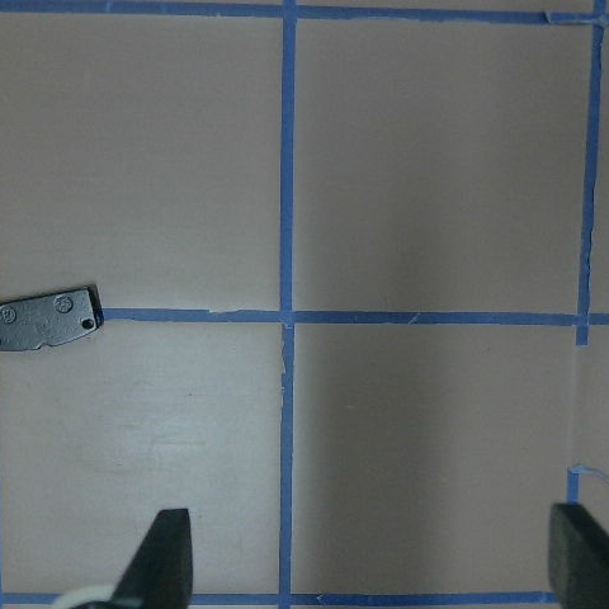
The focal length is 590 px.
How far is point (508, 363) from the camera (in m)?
0.492
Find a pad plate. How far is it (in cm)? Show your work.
Pixel: (41, 319)
Opposite edges: (37, 294), (47, 347)
Apparent size = sqrt((47 - 37)^2 + (347 - 294)^2) = 54 px
True size ≈ 4.2 cm
Distance = focal length * true size / apparent size = 590 * 4.2 / 54 = 45.9 cm
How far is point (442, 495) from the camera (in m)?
0.509
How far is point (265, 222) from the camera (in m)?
0.466
